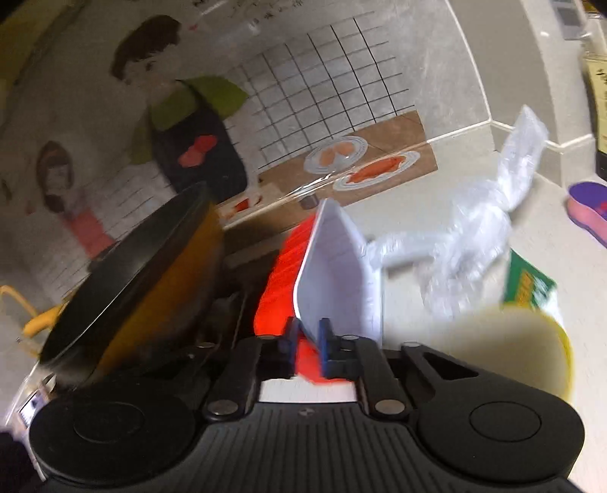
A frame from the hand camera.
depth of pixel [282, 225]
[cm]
approximately 53.7 centimetres
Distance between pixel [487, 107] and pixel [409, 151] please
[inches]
approximately 7.5 inches
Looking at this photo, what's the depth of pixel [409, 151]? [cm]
approximately 45.1 centimetres
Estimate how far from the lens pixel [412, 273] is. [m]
approximately 0.299 metres
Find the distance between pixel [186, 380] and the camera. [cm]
approximately 6.5 centimetres
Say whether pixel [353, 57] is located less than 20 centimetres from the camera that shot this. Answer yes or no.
no
